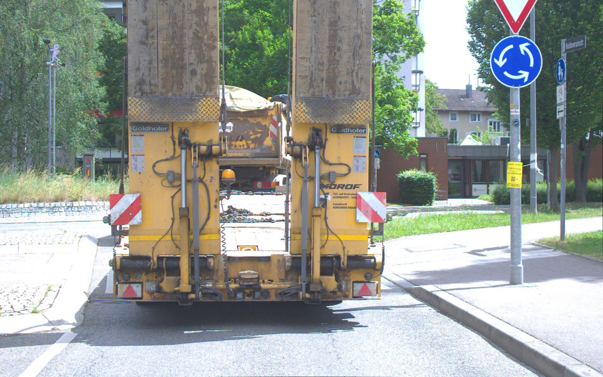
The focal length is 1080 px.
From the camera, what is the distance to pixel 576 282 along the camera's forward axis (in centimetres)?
1283

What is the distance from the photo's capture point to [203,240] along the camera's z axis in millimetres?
9662

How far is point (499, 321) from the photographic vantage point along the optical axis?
32.2ft

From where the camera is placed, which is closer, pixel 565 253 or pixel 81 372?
pixel 81 372

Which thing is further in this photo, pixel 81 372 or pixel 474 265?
pixel 474 265

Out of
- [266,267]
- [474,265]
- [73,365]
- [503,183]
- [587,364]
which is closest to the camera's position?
[587,364]

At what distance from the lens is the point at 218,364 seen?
8.48m

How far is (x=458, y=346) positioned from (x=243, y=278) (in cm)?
209

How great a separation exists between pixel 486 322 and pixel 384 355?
1279 mm

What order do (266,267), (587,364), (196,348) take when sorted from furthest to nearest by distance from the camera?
(266,267) → (196,348) → (587,364)

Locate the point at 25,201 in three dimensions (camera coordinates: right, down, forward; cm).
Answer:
(-783, 47, 3076)

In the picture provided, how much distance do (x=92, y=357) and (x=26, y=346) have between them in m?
0.70

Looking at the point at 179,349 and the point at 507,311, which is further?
the point at 507,311

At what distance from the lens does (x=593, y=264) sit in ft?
47.9

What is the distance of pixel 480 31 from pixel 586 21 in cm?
338

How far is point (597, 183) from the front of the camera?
2367 inches

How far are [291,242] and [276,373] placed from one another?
243 centimetres

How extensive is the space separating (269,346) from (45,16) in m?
49.2

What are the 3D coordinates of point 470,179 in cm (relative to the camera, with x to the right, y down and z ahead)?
(1078, -31, 6772)

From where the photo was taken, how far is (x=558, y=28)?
29.6m

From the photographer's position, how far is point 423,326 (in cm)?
1037

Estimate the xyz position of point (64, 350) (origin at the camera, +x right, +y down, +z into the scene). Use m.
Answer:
(-1.98, 1.39, 9.08)

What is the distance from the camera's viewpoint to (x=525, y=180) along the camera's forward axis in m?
58.6
